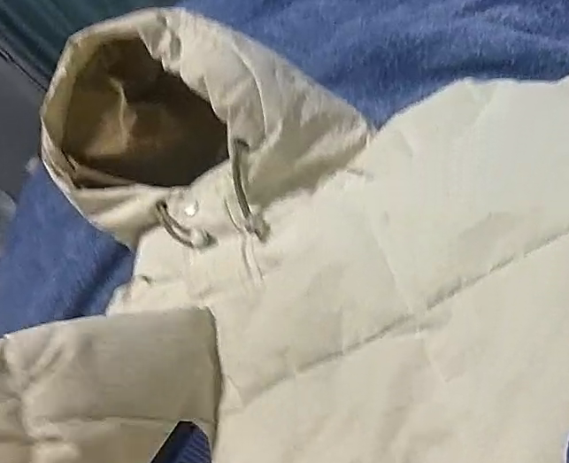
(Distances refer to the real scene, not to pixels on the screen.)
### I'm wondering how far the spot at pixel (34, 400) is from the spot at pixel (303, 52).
~0.481 meters.

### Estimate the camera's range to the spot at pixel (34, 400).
~0.266 meters.

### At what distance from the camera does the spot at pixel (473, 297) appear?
~0.231 meters.

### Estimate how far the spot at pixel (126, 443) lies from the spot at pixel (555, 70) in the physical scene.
~0.372 meters.

